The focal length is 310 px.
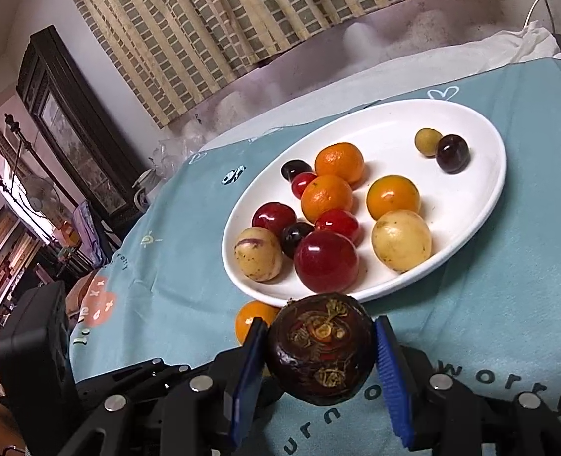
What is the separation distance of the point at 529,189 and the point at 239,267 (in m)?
0.229

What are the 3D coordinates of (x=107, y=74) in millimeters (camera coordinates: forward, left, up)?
(1280, 942, 814)

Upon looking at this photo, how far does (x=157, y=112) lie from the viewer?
1286 millimetres

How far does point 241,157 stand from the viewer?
51.9cm

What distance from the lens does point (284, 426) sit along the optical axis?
0.504 ft

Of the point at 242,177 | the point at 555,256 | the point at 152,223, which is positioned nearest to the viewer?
the point at 555,256

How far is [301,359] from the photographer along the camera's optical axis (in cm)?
10.0

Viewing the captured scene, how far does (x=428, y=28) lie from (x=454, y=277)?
97.5 cm

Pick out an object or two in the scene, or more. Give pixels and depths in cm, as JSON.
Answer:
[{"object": "dark mangosteen", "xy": [321, 351], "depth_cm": 10.0}]

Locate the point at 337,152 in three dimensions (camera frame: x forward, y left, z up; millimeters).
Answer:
(261, -49, 67)

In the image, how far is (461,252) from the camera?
0.549ft

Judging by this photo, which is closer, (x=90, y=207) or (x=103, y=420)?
(x=103, y=420)

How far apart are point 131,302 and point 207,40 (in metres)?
0.939

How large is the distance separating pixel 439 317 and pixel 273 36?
36.73 inches

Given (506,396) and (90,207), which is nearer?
(506,396)

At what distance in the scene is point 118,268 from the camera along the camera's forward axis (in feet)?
1.670

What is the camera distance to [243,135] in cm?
66.6

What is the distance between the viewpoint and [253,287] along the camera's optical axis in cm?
21.8
